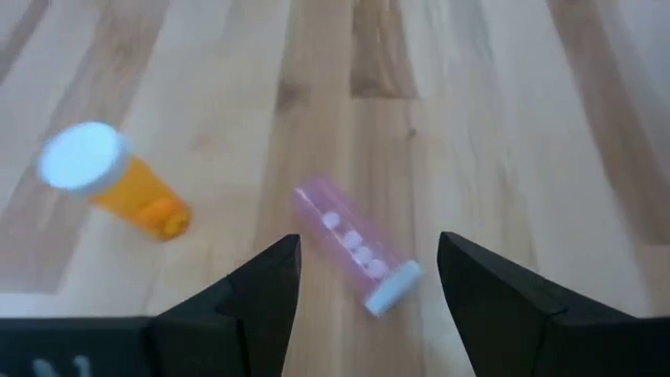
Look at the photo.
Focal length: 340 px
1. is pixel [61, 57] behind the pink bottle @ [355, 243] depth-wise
Yes
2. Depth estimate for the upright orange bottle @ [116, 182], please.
11.7 centimeters
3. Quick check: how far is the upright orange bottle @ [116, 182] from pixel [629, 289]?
21.0 centimeters
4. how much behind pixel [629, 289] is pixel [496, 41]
6.8 centimeters
